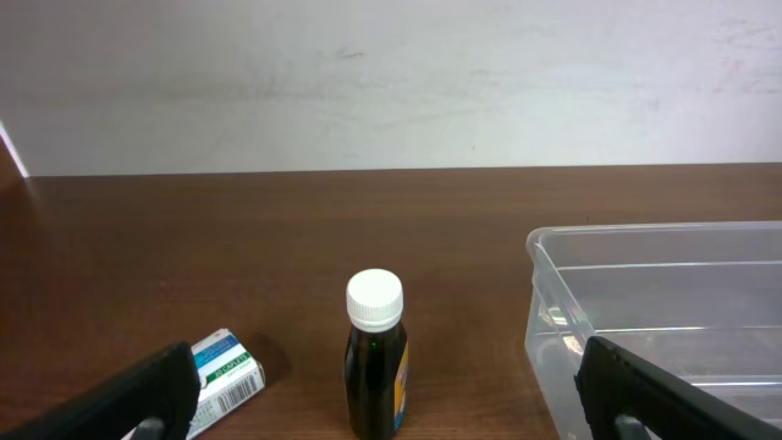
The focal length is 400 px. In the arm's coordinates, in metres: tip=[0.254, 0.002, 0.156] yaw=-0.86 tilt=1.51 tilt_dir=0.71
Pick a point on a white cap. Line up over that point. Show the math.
White cap: pixel (373, 285)
Going straight down, the gripper lands: below the image
Gap right in the image ≈ -0.010 m
Gap up in the image ≈ 0.103 m
Image right, in the arm's axes = (cos(yaw), sin(yaw)) = (cos(-0.86), sin(-0.86)) = (0.652, -0.758)
Image up, in the arm's axes = (-sin(yaw), cos(yaw)) = (0.758, 0.652)
Move = gap right × image right + gap up × image up = -0.010 × (0.652, -0.758) + 0.103 × (0.758, 0.652) = (0.072, 0.075) m
Target = tip + move = (0.254, 0.002) + (0.072, 0.075) = (0.326, 0.077) m
Distance to move = √(0.072² + 0.075²) = 0.104 m
Lined up already (within 0.02 m)? 0.104 ≥ 0.02, so no
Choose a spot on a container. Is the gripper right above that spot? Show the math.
Container: pixel (668, 287)
Going straight down, the gripper lands: below the image
Gap right in the image ≈ 0.218 m
Gap up in the image ≈ 0.177 m
Image right, in the arm's axes = (cos(yaw), sin(yaw)) = (cos(-0.86), sin(-0.86)) = (0.652, -0.758)
Image up, in the arm's axes = (-sin(yaw), cos(yaw)) = (0.758, 0.652)
Move = gap right × image right + gap up × image up = 0.218 × (0.652, -0.758) + 0.177 × (0.758, 0.652) = (0.276, -0.050) m
Target = tip + move = (0.254, 0.002) + (0.276, -0.050) = (0.530, -0.048) m
Distance to move = √(0.276² + (-0.050)²) = 0.280 m
Lined up (within 0.02 m)? 0.280 ≥ 0.02, so no
